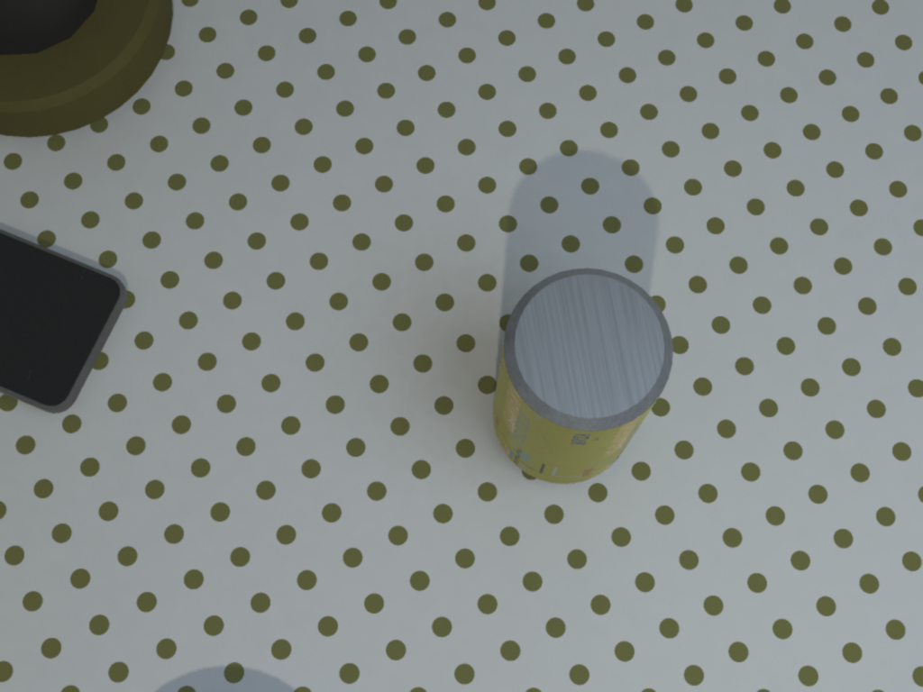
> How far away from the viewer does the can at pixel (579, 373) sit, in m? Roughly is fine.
It's roughly 0.50 m from the lens.
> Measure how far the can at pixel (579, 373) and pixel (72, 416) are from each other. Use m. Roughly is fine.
0.26 m or so.
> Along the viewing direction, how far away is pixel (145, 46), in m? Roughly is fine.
It's about 0.64 m away.
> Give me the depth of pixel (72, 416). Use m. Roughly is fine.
The depth is 0.61 m.
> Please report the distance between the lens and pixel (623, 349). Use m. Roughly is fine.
0.50 m from the camera.
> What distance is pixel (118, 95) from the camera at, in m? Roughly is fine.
0.65 m, roughly.
